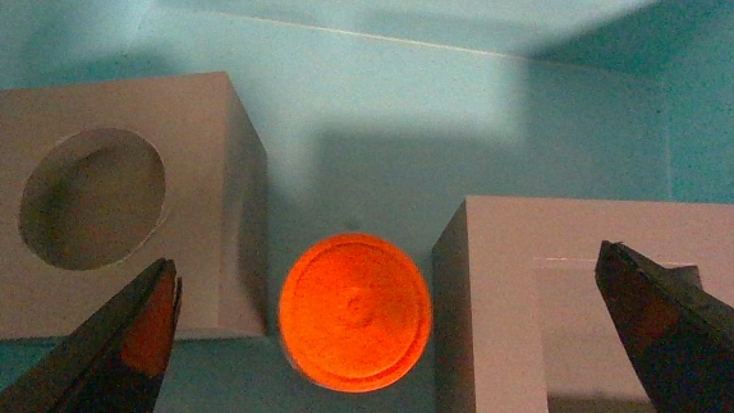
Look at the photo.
Q: How far would the fingers have to move in a straight line to touch the orange cylinder?
A. 12.1 inches B. 1.2 inches C. 5.6 inches D. 2.6 inches
A: D
